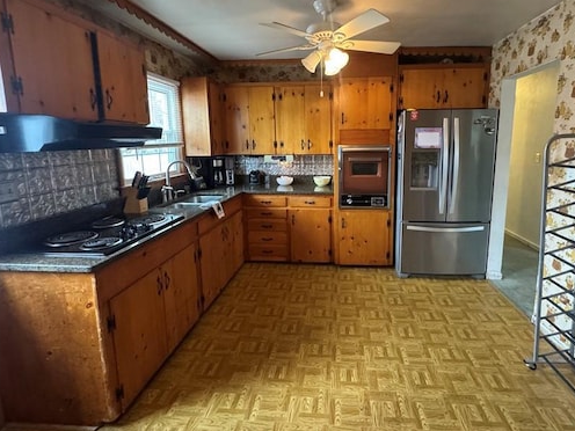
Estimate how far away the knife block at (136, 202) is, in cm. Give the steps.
Edges: (135, 188), (135, 214)
Real span ≈ 21.2 cm
Span in the image = 214 - 188 = 26 px
Focal length ≈ 320 px
Depth = focal length * real span / span in the image = 320 * 21.2 / 26 = 260.9 cm
